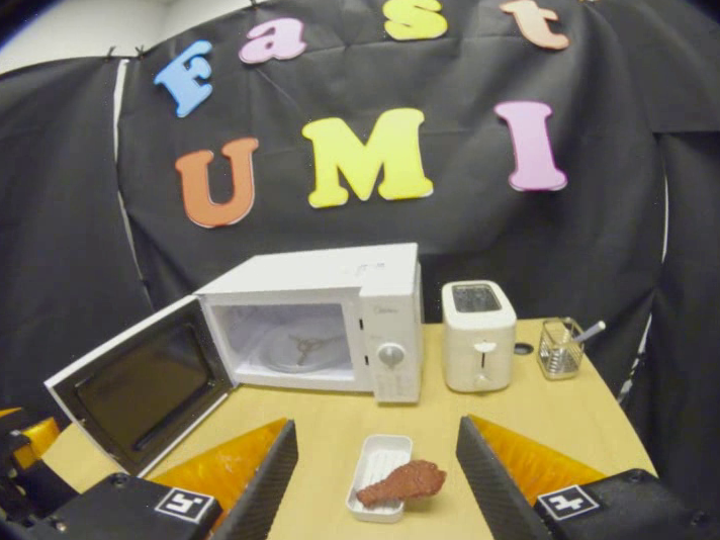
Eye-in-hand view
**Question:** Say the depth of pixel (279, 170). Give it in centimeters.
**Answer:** About 89.2 cm

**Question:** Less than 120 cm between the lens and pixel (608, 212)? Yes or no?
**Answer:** Yes

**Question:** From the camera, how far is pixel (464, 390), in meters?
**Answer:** About 0.519 m

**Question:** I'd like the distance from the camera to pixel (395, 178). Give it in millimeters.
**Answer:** About 853 mm

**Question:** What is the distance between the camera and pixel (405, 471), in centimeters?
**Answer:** About 30.2 cm

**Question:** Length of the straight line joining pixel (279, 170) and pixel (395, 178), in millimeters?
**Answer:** About 340 mm

